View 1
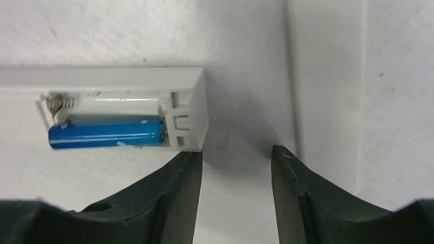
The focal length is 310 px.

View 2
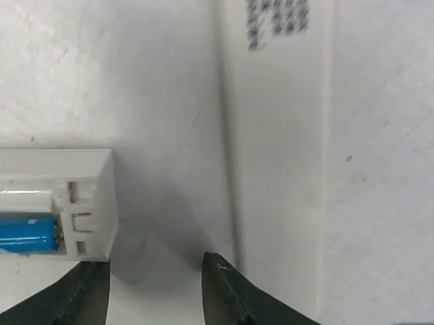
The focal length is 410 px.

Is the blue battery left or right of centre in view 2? left
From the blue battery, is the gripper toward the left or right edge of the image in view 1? right
